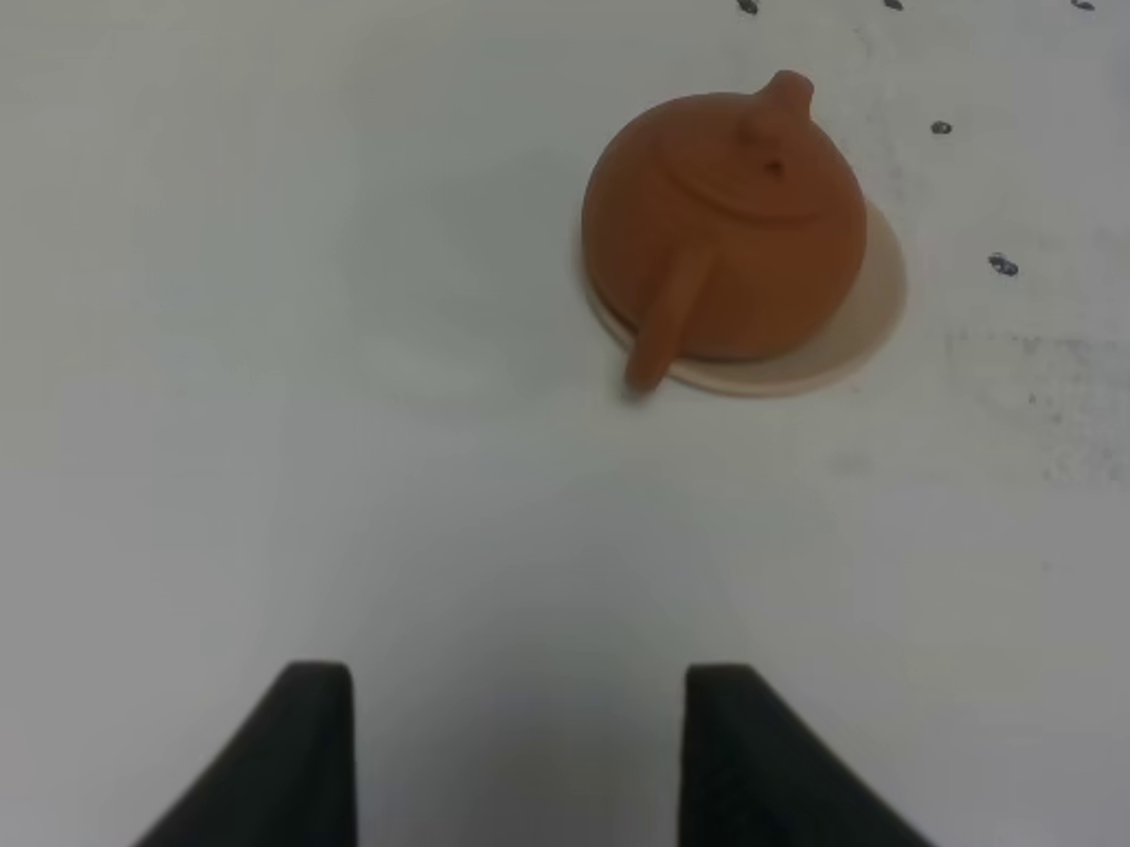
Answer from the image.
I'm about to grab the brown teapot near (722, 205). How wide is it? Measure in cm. 8.6cm
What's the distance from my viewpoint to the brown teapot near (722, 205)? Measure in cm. 38.3cm
